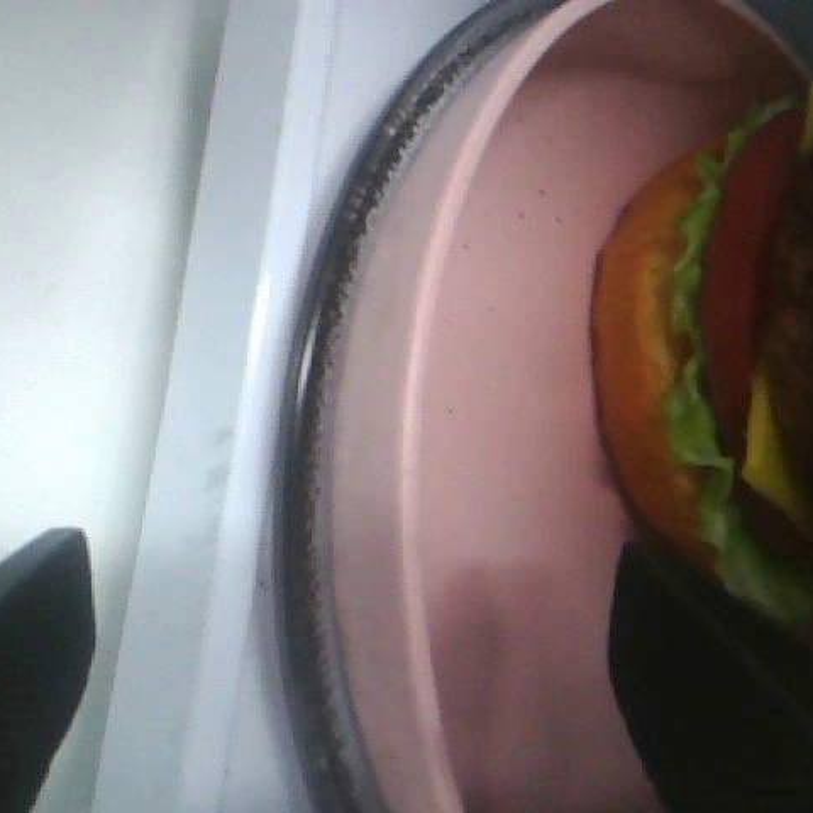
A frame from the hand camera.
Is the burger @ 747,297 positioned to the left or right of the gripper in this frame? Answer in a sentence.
Measured against the claw, the burger @ 747,297 lies right.

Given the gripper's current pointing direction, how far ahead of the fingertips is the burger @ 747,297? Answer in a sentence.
The gripper's remaining advance to be level with the burger @ 747,297 is 0.050 m.

